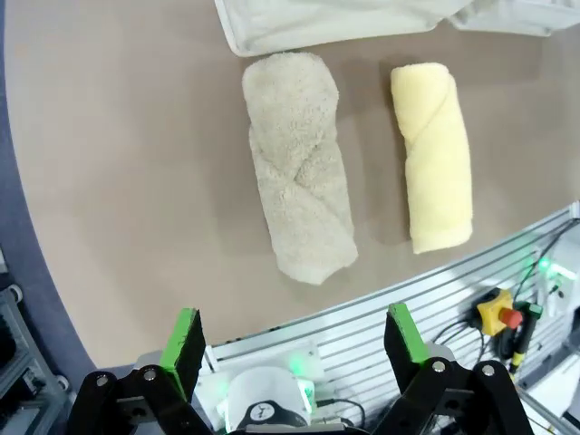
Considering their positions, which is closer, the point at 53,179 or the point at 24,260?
the point at 53,179

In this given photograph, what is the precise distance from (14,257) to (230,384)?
1.251 meters

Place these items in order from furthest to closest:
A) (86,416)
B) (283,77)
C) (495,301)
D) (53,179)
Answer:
(495,301)
(53,179)
(283,77)
(86,416)

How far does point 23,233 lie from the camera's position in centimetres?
108.1

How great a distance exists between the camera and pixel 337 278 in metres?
0.396

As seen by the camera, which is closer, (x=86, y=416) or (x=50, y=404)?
(x=86, y=416)

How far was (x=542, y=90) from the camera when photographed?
41.6 centimetres

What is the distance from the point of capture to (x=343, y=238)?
0.303 metres

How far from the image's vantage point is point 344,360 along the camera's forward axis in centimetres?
58.4

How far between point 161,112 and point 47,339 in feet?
4.742

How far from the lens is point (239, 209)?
364mm

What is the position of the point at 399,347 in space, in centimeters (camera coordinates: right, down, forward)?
(4.1, 4.7, 11.3)

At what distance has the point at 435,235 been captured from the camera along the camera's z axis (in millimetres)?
344

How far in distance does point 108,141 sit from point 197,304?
0.215m

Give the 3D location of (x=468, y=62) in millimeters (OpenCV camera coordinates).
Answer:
(257, -229, 385)

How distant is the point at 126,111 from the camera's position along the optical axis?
1.064 ft

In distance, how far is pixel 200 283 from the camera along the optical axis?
0.369m

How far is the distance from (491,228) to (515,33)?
33.8cm

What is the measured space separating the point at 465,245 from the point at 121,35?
0.526 m

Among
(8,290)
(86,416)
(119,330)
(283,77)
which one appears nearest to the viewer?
(86,416)

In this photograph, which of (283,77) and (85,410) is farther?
(283,77)

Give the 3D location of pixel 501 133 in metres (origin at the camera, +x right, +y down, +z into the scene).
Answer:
(0.319, -0.134, 0.410)

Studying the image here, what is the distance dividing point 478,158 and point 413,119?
0.505 ft
